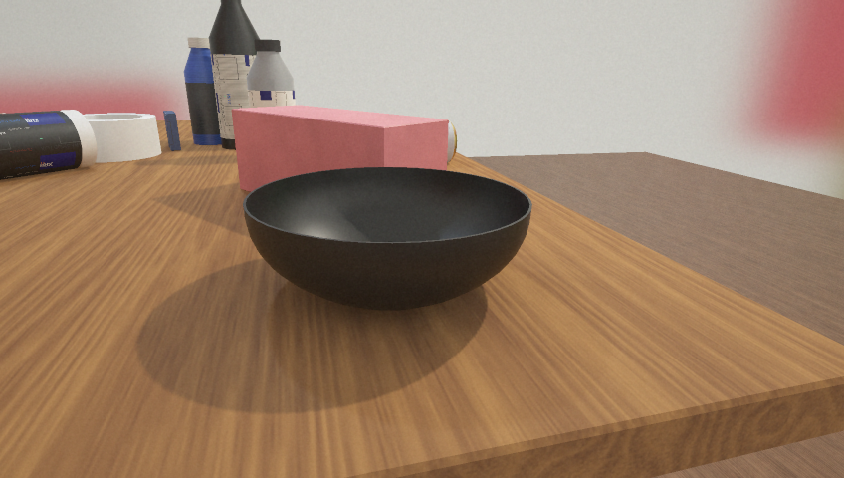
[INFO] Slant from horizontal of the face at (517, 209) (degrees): 81
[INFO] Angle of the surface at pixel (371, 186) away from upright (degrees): 13
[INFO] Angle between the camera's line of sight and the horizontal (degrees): 20
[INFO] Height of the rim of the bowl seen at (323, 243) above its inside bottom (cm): 4.4
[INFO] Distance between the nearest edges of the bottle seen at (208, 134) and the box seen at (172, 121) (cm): 2.5
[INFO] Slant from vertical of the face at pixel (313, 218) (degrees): 37
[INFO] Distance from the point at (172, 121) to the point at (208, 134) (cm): 6.2
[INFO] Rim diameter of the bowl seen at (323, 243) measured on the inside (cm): 14.7
